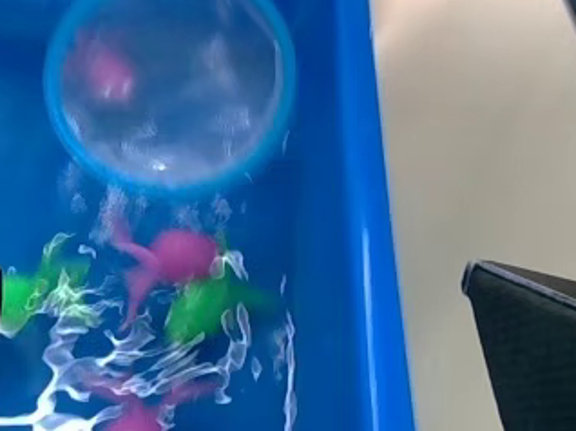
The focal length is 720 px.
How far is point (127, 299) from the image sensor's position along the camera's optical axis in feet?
0.658

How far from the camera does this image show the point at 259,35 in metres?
0.191

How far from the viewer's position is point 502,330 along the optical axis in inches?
3.68

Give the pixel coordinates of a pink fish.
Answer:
(107, 73)

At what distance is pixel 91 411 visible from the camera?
181mm

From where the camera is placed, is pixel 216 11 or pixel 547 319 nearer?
pixel 547 319

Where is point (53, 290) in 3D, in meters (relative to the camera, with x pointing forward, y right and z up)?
(0.198, -0.067, -0.021)

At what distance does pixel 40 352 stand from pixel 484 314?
0.131m

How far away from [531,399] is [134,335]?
13.2cm

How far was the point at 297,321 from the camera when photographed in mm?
198

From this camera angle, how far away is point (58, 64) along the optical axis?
18.1cm

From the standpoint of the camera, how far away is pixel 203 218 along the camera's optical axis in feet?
0.723

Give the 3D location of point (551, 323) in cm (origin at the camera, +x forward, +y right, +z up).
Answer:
(8.1, 2.9, -1.2)

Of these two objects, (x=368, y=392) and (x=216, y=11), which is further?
(x=216, y=11)

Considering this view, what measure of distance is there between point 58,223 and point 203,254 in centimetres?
4.7

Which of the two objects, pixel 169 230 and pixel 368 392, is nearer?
pixel 368 392

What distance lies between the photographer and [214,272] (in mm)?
206

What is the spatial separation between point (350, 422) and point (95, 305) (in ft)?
0.288
